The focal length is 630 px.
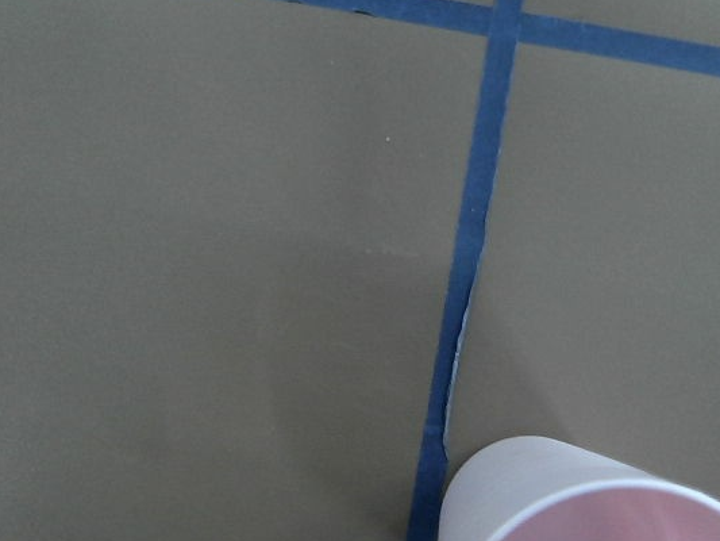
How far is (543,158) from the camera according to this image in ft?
0.683

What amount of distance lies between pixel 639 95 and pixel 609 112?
0.012 meters

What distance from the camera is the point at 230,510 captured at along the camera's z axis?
0.207 m

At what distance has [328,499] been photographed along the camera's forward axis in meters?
0.206

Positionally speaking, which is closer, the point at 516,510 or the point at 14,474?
the point at 516,510

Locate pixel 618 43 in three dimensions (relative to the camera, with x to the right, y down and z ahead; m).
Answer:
(0.086, -0.076, 0.209)

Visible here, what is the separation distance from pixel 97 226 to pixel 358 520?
0.129 meters

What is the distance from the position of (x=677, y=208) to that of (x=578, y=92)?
0.051 metres

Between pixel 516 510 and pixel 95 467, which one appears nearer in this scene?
pixel 516 510

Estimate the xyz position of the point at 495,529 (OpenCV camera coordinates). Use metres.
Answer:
(0.030, 0.058, 0.139)

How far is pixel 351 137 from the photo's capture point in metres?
0.210

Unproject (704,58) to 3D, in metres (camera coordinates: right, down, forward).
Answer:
(0.116, -0.071, 0.208)

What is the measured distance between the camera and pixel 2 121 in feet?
0.697

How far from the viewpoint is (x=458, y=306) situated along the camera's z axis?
0.207m

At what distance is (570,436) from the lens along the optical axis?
0.205m

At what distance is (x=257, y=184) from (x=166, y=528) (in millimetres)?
117

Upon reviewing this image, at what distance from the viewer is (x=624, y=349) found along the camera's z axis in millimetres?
206

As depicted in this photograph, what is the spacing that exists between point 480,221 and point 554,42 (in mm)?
65

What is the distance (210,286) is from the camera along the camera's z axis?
209mm

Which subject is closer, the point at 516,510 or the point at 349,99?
the point at 516,510

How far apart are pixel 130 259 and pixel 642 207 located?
0.559ft
